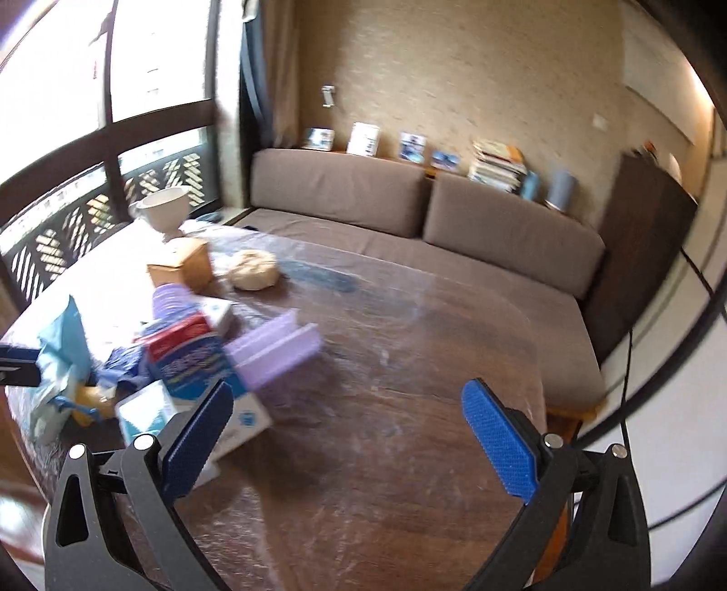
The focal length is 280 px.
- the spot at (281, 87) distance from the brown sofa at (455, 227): 116.0 centimeters.
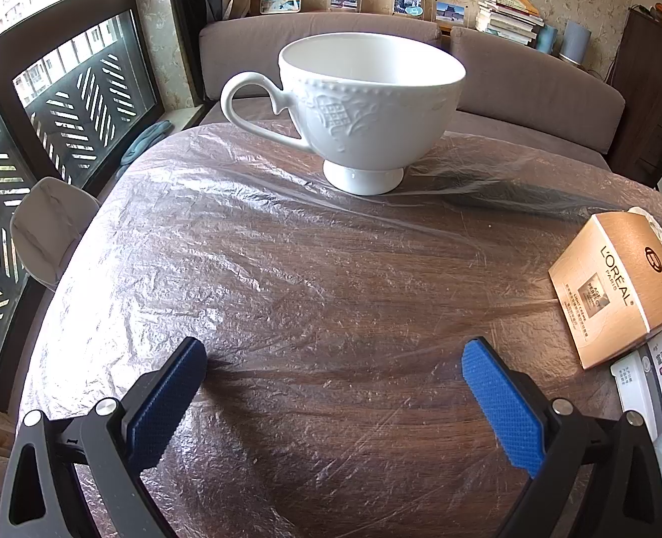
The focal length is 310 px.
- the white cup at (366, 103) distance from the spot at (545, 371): 13.3 centimeters.
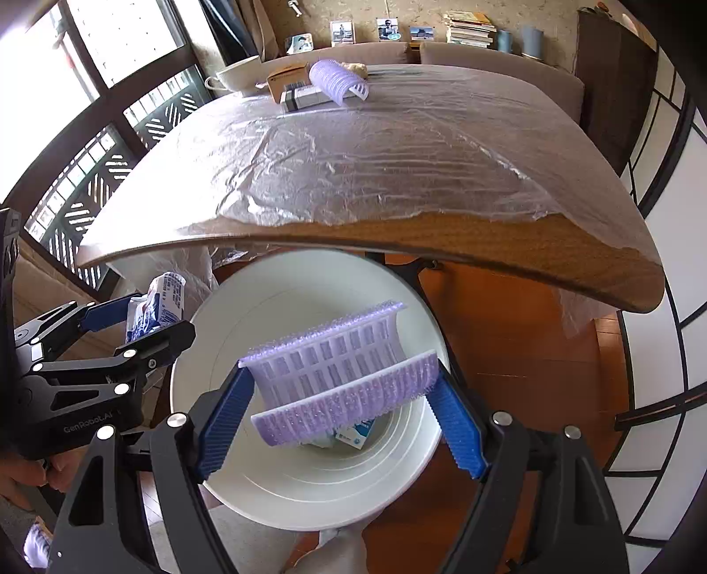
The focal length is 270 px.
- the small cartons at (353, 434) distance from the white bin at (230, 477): 22.4 centimeters.
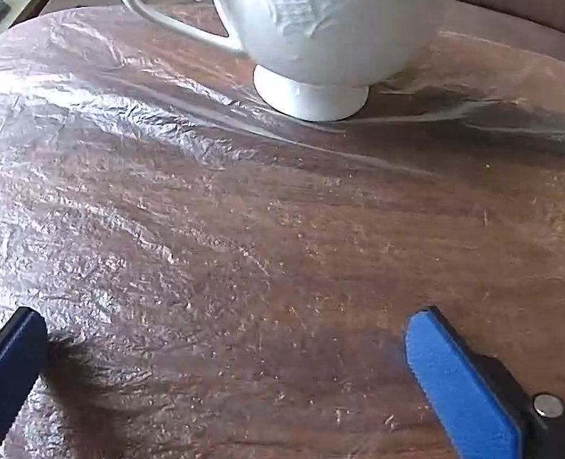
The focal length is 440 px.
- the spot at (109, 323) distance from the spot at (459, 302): 10.4 centimeters.
